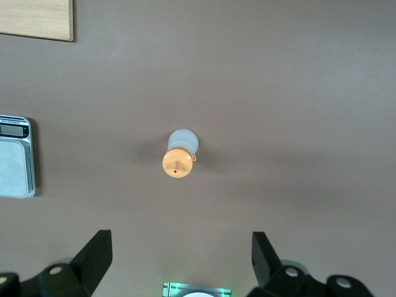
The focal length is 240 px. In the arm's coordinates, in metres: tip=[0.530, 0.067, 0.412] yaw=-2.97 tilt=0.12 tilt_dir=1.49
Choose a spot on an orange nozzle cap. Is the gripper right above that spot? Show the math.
Orange nozzle cap: pixel (177, 164)
Spot straight below the gripper: (198, 134)
Gap right in the image: about -0.032 m
Gap up in the image: about -0.023 m
Image right, in the arm's axes = (cos(yaw), sin(yaw)) = (cos(-2.97), sin(-2.97)) = (-0.985, -0.171)
Image up, in the arm's axes = (-sin(yaw), cos(yaw)) = (0.171, -0.985)
Move = gap right * image right + gap up * image up = -0.032 * (-0.985, -0.171) + (-0.023) * (0.171, -0.985) = (0.028, 0.028) m
Target = tip + move = (0.530, 0.067) + (0.028, 0.028) = (0.558, 0.095) m
Distance to move = sqrt(0.028^2 + 0.028^2) = 0.040 m
Lined up (within 0.02 m)? 0.040 >= 0.02, so no
